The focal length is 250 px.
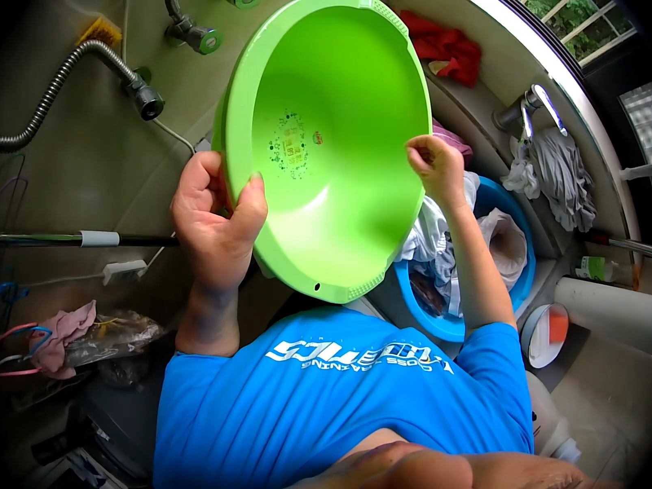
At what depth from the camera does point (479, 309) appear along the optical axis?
298 millimetres

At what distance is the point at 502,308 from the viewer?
0.919 feet

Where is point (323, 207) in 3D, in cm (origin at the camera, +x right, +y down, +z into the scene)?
(-0.4, -6.3, 43.3)

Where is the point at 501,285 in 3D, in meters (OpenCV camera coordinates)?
(0.251, 0.056, 0.290)

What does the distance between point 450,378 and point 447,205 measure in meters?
0.22

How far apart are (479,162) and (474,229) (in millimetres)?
349

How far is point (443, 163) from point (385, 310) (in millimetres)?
470

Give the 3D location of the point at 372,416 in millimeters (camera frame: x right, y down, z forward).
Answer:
(37, 134, 160)

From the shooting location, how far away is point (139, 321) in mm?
558

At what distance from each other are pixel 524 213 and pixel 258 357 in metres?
0.64

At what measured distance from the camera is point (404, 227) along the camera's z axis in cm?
40.3

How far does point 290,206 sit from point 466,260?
298mm

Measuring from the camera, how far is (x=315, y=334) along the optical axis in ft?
0.93

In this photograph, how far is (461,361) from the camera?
0.914 feet

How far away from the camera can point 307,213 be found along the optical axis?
0.43 meters

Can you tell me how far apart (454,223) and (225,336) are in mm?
327

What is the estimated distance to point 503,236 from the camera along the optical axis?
56.6cm

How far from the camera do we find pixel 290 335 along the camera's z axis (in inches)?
10.91
